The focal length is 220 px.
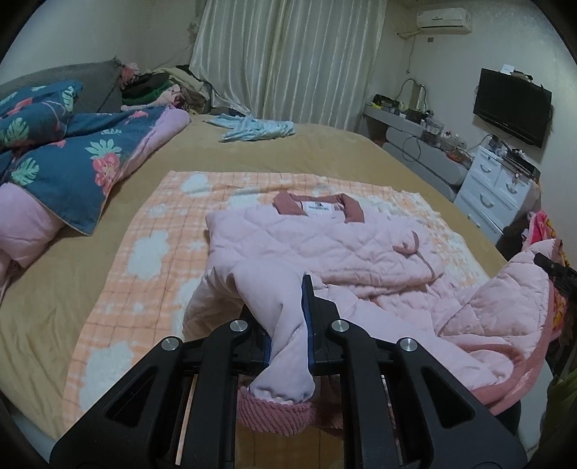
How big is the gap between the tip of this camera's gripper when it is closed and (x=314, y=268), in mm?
209

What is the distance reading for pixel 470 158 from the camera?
1.27m

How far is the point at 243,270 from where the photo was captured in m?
0.10

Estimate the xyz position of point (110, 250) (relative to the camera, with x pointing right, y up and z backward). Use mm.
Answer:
(-399, -45, -379)

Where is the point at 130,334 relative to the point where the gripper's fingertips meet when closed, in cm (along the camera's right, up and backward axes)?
(-24.0, -12.4, -11.6)

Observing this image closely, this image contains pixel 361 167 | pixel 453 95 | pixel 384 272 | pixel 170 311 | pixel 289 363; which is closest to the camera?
pixel 289 363

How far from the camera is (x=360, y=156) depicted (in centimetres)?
112.9

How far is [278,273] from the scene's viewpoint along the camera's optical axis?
0.10m

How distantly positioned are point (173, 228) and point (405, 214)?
0.67m

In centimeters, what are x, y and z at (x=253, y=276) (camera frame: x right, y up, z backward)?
(-1.6, -2.1, -10.0)

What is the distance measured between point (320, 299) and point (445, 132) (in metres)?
2.51

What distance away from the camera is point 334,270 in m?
0.33

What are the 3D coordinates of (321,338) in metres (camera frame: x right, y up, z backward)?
(0.012, -0.041, -0.076)

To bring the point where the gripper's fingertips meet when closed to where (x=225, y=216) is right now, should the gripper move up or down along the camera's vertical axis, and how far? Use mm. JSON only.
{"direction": "up", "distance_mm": 62}

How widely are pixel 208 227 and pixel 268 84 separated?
2.48m

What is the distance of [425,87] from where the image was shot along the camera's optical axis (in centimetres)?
187.3

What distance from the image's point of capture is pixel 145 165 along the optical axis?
712 millimetres

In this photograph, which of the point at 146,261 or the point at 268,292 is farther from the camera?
the point at 146,261

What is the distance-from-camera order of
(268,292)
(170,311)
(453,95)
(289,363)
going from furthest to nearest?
(453,95) > (170,311) > (268,292) > (289,363)

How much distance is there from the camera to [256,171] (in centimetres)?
76.3

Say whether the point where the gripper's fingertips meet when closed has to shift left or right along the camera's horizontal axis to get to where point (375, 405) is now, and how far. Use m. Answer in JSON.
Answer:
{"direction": "right", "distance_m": 0.024}

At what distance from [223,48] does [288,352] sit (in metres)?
2.85

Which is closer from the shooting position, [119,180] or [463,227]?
[119,180]

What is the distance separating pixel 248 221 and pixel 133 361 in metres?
0.32

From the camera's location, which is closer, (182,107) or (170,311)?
(170,311)

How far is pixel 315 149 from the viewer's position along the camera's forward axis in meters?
1.08

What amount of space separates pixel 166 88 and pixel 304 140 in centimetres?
140.1
